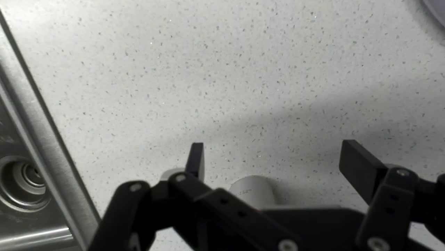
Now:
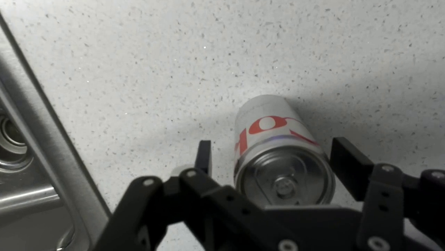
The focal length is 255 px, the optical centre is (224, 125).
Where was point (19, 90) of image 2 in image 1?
[53, 161]
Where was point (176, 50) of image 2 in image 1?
[179, 139]
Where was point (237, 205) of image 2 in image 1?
on the gripper
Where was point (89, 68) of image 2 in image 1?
[110, 148]
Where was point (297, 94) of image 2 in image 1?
[273, 175]
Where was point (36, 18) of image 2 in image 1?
[72, 111]
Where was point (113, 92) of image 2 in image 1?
[128, 166]
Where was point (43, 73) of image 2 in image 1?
[73, 149]
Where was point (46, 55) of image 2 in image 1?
[77, 137]
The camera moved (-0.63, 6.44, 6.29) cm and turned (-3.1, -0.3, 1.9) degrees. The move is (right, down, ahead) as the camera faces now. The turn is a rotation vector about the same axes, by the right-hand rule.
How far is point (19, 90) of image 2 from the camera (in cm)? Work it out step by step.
In image 1: (53, 161)
Lens distortion: small
With the camera's turn undone = (53, 161) rotated by (3.1, 0.3, -1.9) degrees = (57, 152)
Parallax in y = 152 − 90 = 62 px
Pixels from centre = 152 − 125 = 27 px
Depth = (focal length × move down − pixels from centre × move ahead) ÷ parallax = (255 × 6.44 − 27 × 6.29) ÷ 62 = (1642.2 − 169.83) ÷ 62 = 1472.37 ÷ 62 = 23.7 cm
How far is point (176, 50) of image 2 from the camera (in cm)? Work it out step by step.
In image 1: (179, 139)
Lens distortion: small
With the camera's turn undone = (179, 139) rotated by (3.1, 0.3, -1.9) degrees = (181, 127)
Parallax in y = 127 − 50 = 77 px
Pixels from centre = 127 − 125 = 2 px
Depth = (focal length × move down − pixels from centre × move ahead) ÷ parallax = (255 × 6.44 − 2 × 6.29) ÷ 77 = (1642.2 − 12.58) ÷ 77 = 1629.62 ÷ 77 = 21.2 cm
